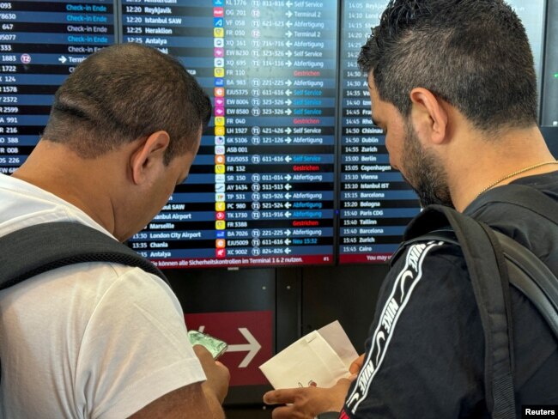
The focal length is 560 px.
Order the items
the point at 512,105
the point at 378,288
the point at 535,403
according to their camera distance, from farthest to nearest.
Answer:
1. the point at 378,288
2. the point at 512,105
3. the point at 535,403

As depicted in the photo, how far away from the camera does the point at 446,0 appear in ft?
4.33

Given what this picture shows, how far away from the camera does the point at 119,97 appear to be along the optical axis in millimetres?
1221

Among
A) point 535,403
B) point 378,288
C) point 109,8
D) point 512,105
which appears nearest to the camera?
point 535,403

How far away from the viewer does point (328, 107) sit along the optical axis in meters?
2.58

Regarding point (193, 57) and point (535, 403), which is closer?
point (535, 403)

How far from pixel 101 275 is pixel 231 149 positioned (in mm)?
1631

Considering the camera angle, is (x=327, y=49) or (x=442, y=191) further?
(x=327, y=49)

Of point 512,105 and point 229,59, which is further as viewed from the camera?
point 229,59

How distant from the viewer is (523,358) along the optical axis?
90 cm

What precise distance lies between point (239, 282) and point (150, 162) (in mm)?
1559

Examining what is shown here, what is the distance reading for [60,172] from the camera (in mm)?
1167

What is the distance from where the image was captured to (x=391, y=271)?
3.54 feet

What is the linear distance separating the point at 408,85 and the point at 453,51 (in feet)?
0.40

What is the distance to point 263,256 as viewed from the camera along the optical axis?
2.59 meters

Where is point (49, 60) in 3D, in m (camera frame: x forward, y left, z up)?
(2.38, 0.98, 0.63)

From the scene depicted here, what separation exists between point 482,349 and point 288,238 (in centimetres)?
172

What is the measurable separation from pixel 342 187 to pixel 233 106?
63 centimetres

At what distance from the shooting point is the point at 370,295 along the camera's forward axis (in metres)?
2.85

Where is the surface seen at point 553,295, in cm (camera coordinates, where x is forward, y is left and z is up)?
(88, -43, -13)

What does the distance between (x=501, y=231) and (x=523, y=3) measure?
2.09 meters

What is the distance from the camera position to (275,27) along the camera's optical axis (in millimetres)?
2512

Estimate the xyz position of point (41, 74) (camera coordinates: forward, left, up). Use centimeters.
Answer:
(238, 101, 57)
